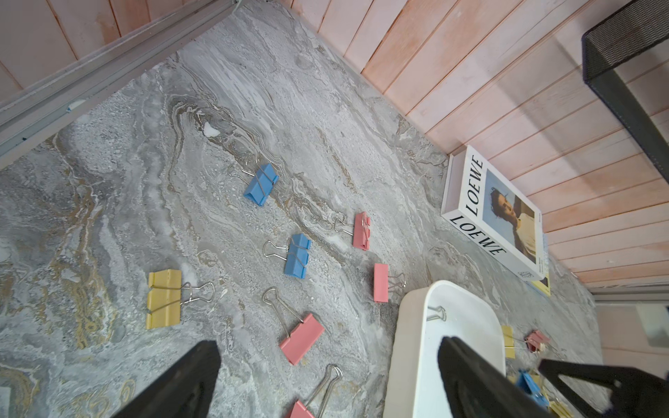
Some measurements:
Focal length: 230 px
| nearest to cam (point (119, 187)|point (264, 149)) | point (119, 187) |
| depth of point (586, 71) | 10.9 in |
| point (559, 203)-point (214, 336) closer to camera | point (214, 336) |
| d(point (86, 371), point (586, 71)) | 23.3 in |
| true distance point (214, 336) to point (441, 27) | 21.8 in |
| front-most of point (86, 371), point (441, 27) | point (86, 371) |
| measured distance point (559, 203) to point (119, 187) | 32.2 in |
